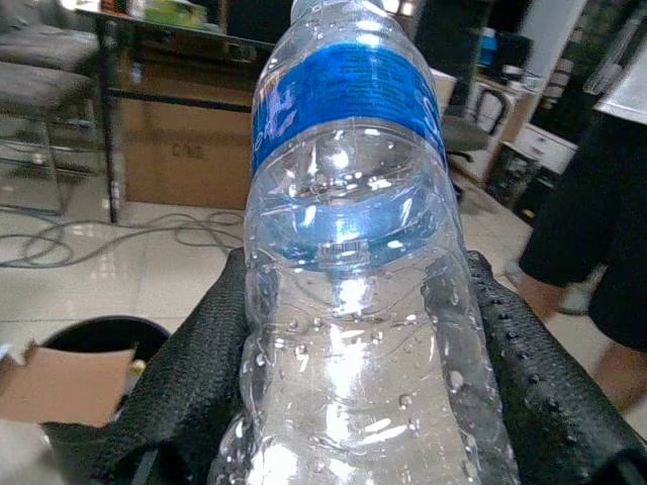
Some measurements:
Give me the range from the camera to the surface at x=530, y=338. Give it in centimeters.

About 6.5 centimeters.

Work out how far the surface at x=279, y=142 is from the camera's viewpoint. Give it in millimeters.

The depth is 84 millimeters.

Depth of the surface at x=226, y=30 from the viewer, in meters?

It's about 1.284 meters away.

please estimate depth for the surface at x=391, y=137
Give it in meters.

0.081 meters, roughly.

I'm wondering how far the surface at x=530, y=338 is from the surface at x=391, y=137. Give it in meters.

Around 0.044 meters.

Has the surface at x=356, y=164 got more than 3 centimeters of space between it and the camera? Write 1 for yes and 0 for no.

1

